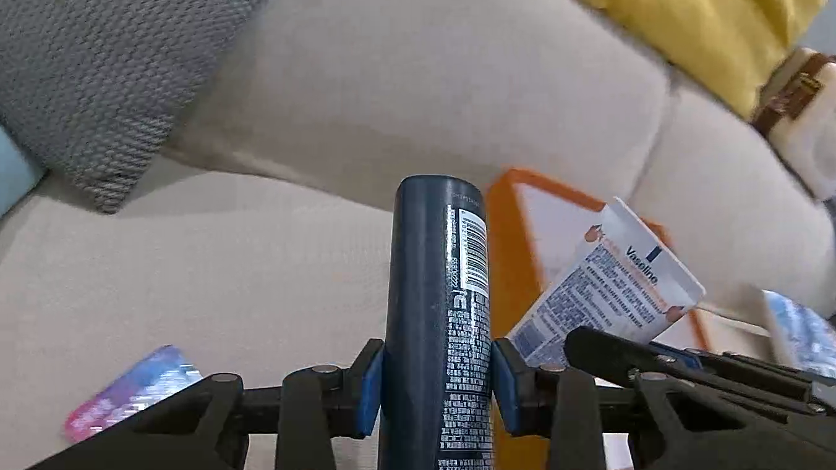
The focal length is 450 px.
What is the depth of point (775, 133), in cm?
67.3
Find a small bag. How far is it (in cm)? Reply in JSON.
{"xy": [818, 117], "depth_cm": 60.3}
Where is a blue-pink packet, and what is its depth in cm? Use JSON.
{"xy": [131, 393], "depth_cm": 21.9}
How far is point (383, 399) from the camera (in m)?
0.129
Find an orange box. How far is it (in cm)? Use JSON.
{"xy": [512, 247], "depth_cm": 32.7}
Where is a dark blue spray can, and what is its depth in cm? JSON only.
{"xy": [437, 296], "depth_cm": 13.9}
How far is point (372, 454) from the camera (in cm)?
29.6
